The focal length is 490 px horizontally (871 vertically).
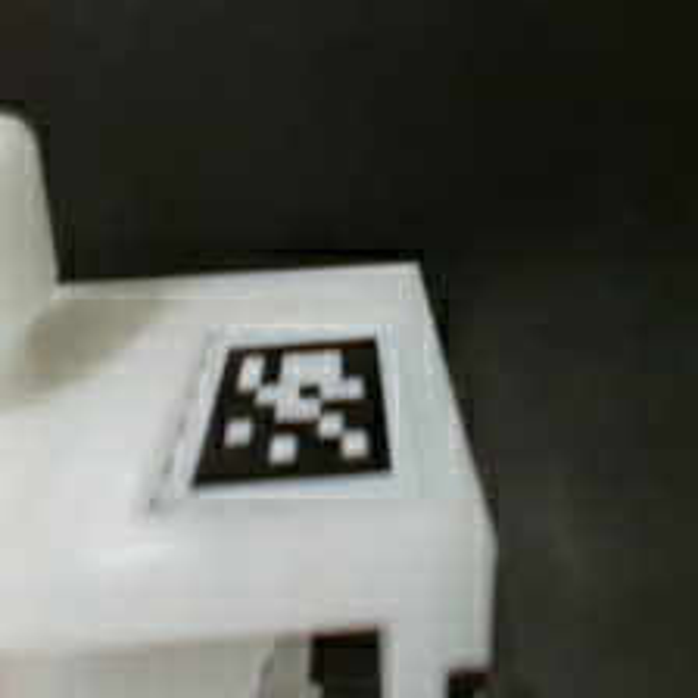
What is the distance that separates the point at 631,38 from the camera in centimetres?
8.8

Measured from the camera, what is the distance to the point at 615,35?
88 mm
